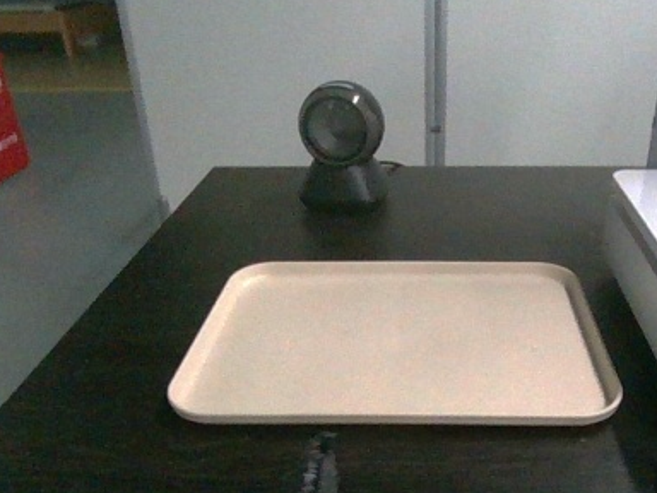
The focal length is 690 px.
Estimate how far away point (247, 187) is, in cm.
82.8
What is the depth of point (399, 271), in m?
0.628
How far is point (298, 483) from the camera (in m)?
0.088
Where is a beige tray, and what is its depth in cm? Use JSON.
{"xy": [305, 343], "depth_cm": 52.7}
